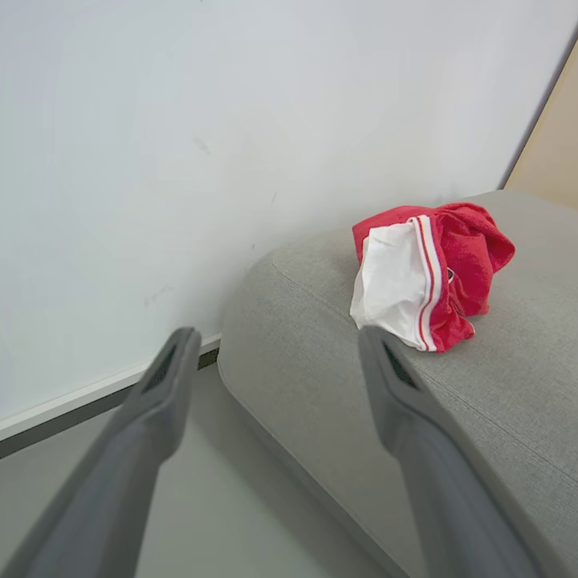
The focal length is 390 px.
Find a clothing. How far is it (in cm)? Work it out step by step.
Position in the image: (434, 251)
Edges: (430, 350), (434, 208)
Apparent size = √((434 - 430)² + (350 - 208)²) = 142 px
Actual size ≈ 15.4 cm
Depth = focal length · actual size / apparent size = 390 · 15.4 / 142 = 42.3 cm
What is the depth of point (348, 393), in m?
0.441
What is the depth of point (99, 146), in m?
0.434
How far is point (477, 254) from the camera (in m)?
0.416
